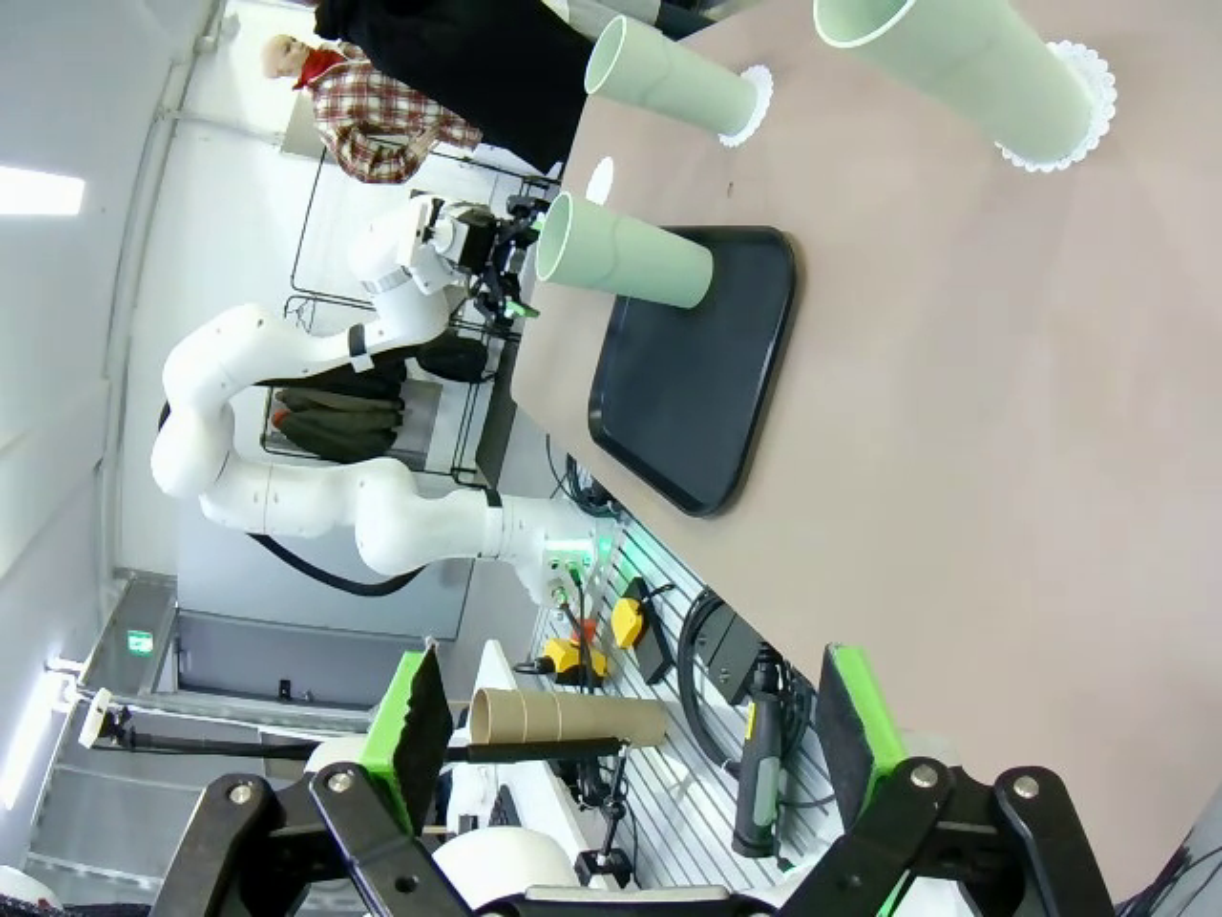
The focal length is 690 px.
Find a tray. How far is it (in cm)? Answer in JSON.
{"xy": [684, 373], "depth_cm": 68.0}
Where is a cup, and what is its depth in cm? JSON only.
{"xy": [592, 247], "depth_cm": 58.9}
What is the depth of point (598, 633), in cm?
107.6
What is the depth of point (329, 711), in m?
4.439
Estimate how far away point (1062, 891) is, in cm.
6.5
